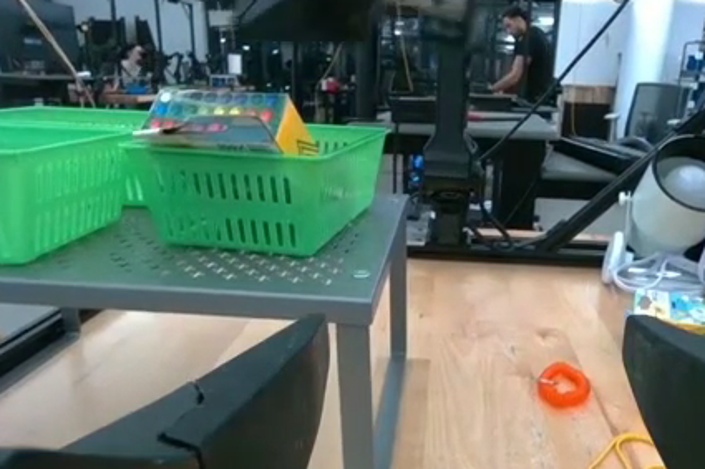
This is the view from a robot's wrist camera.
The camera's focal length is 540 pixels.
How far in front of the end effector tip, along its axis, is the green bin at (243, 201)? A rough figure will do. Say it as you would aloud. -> Eighteen centimetres.
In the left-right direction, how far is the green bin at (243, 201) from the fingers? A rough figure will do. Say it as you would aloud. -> Left eleven centimetres.
